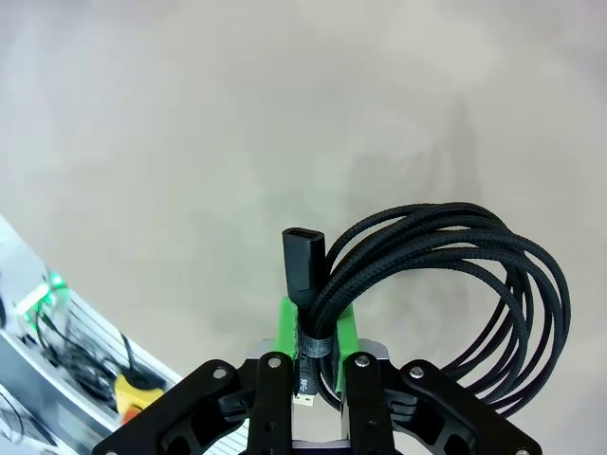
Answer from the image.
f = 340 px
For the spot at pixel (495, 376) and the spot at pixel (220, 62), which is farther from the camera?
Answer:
The spot at pixel (220, 62)
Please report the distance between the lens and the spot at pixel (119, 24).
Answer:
7.3 inches
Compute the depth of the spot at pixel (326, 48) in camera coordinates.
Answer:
6.9 inches
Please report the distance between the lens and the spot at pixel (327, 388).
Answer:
5.9 inches
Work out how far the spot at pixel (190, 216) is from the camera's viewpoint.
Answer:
9.0 inches
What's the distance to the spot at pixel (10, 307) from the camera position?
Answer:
15.6 inches
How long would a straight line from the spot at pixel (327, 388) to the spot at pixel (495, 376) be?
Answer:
3.2 inches
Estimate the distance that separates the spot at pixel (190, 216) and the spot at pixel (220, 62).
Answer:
4.1 inches
